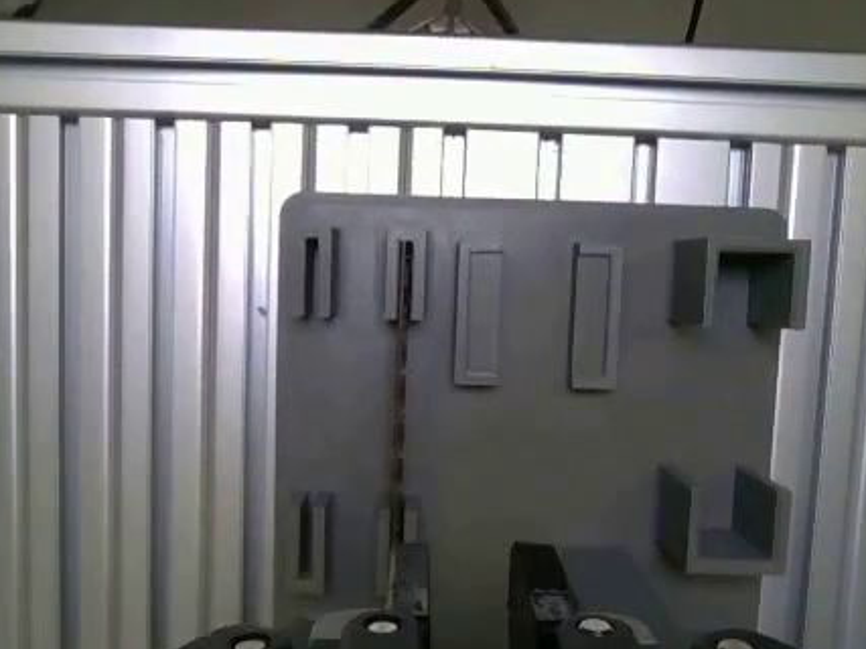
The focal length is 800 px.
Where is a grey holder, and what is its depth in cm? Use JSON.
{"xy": [745, 546], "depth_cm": 31.6}
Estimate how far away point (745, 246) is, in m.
0.290
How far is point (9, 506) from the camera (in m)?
0.342
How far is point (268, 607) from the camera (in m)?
0.345
